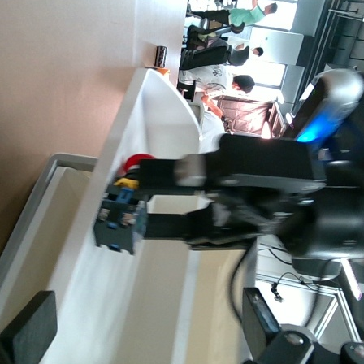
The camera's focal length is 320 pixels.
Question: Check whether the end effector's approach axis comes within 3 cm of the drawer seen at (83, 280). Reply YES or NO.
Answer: NO

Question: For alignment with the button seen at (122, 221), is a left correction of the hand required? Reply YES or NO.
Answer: YES

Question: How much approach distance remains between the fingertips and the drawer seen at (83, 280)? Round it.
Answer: 6 cm

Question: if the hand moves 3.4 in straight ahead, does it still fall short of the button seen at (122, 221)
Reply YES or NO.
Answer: NO

